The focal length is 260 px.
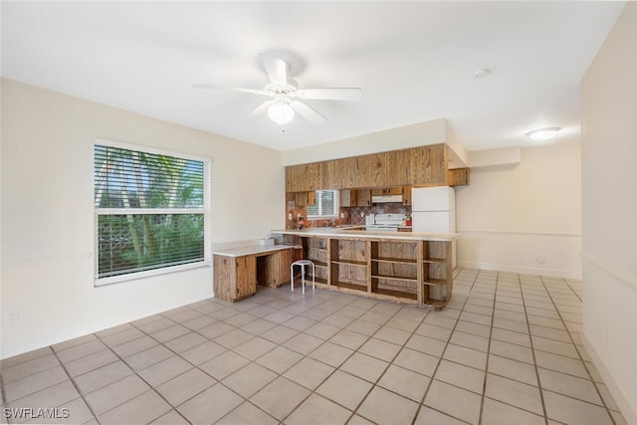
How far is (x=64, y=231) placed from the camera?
2746mm

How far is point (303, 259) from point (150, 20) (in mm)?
4014

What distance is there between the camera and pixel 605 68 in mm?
1937

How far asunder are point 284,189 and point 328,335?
3359 millimetres

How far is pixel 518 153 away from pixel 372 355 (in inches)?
197

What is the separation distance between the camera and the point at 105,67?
2.26 m

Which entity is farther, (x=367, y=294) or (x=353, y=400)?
(x=367, y=294)

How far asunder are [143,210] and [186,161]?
927mm

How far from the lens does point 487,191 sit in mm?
5680

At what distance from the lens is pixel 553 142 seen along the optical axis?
493 cm

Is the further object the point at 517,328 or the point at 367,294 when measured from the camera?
the point at 367,294

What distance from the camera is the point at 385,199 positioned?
6406mm

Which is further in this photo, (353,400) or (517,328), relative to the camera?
(517,328)

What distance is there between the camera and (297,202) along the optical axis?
18.9 feet

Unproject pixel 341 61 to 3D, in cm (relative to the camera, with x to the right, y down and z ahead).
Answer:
(19, -126, 217)

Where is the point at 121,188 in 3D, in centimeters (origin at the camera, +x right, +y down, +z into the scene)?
(-242, -29, 322)

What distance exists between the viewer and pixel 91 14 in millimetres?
1661

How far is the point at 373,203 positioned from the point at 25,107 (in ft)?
19.8

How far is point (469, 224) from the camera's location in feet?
19.4

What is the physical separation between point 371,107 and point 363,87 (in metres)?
0.57

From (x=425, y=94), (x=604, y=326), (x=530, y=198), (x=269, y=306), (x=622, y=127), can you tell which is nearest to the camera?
(x=622, y=127)

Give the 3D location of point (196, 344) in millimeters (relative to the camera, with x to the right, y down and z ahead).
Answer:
(-1231, 1337, 2637)

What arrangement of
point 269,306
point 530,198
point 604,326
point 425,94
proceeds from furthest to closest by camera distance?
point 530,198 → point 269,306 → point 425,94 → point 604,326
